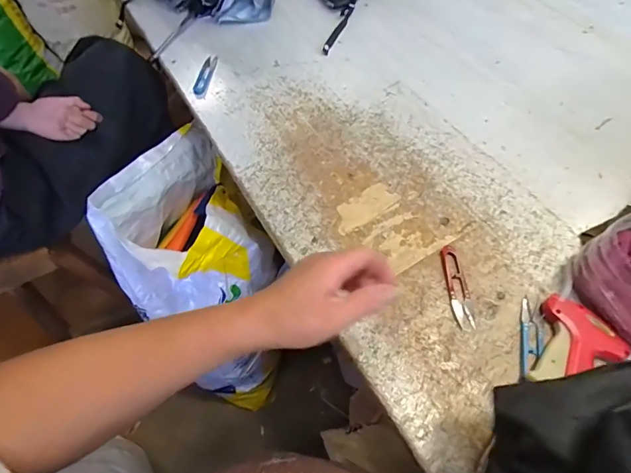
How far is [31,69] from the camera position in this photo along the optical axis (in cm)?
195.7

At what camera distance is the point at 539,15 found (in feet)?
2.73

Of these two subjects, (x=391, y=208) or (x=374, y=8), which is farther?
(x=374, y=8)

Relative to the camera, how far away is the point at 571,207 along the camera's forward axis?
1.926 feet

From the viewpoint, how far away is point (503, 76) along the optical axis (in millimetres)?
740

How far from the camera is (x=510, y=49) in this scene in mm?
784

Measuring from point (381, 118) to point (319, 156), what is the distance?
144mm

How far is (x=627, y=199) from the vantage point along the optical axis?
1.919 ft

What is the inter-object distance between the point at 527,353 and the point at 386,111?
0.46 metres

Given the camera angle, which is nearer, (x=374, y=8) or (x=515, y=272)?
(x=515, y=272)

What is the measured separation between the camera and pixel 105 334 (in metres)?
0.27

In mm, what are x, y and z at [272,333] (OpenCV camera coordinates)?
(-30, 68, 272)

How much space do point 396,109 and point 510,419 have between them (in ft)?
1.80

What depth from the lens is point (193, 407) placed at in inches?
50.42

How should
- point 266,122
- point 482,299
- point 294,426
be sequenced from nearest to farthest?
point 482,299 → point 266,122 → point 294,426

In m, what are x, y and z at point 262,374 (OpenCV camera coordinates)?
(-0.152, 0.392, 1.100)

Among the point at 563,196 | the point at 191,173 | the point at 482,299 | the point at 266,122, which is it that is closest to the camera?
the point at 482,299

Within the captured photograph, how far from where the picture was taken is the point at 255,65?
0.79 meters

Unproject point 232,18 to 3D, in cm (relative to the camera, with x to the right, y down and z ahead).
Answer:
(-18.7, -49.0, 87.0)

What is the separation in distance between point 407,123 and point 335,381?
86.4 centimetres

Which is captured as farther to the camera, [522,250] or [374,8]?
[374,8]

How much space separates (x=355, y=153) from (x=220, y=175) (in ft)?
1.20

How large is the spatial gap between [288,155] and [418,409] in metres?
0.43
